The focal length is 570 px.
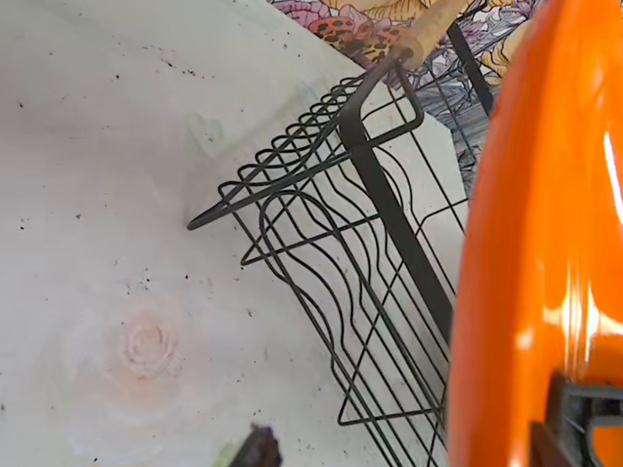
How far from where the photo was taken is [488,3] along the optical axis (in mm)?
627

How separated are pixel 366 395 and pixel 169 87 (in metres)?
0.291

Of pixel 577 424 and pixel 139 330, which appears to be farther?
pixel 139 330

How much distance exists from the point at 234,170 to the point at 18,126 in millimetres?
161

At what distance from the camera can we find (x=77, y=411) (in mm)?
328

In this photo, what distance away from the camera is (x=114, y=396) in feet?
1.128

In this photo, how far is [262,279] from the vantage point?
0.456 m

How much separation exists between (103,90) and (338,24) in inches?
12.94

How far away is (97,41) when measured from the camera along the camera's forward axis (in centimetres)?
39.4

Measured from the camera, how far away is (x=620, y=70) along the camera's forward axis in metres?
0.143

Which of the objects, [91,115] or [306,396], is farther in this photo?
[306,396]

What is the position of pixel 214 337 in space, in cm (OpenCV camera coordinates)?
(-6.1, 6.1, 40.8)

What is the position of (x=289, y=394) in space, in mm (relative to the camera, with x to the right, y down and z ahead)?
(-12, 106, 446)

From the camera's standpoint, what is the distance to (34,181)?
0.340 metres

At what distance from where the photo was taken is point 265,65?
1.761 ft

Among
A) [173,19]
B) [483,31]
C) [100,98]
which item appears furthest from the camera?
[483,31]

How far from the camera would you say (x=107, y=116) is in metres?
0.387

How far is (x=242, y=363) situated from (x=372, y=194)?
0.538 feet

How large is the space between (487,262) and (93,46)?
36.4 centimetres

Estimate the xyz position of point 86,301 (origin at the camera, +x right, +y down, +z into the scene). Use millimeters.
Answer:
(-120, 31, 345)

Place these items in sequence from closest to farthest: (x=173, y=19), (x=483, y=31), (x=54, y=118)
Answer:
(x=54, y=118), (x=173, y=19), (x=483, y=31)

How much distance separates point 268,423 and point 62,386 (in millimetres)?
147

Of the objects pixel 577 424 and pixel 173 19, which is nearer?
pixel 577 424
